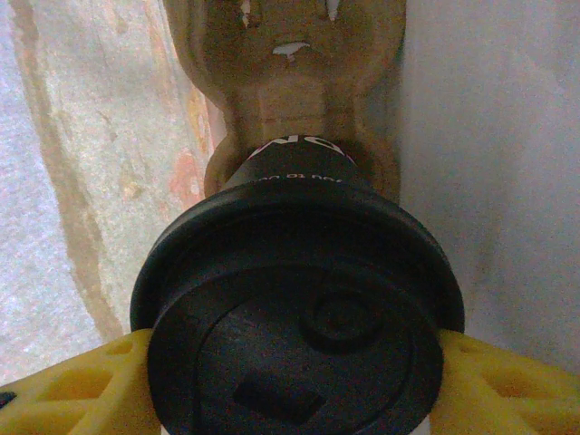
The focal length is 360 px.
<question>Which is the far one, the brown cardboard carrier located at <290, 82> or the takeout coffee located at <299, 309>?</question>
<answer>the brown cardboard carrier</answer>
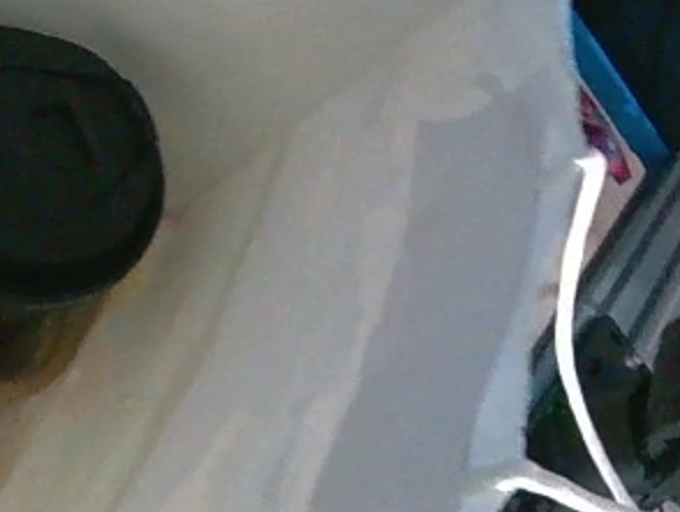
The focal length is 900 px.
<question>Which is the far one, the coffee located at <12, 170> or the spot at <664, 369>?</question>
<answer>the spot at <664, 369></answer>
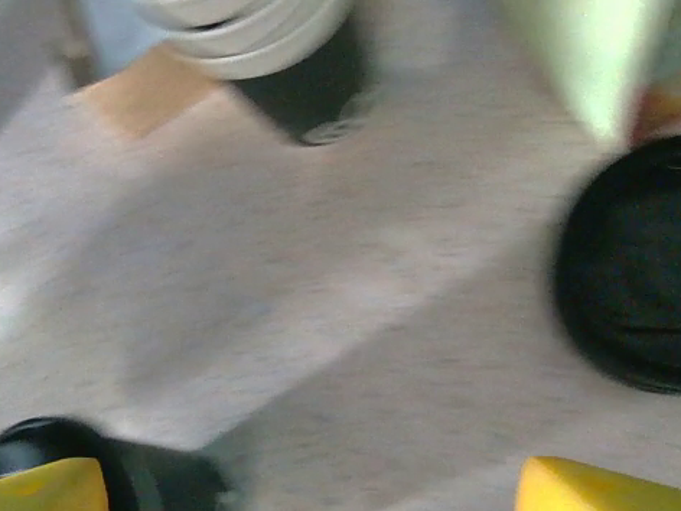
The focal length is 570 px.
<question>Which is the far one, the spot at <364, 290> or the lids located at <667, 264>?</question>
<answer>the spot at <364, 290></answer>
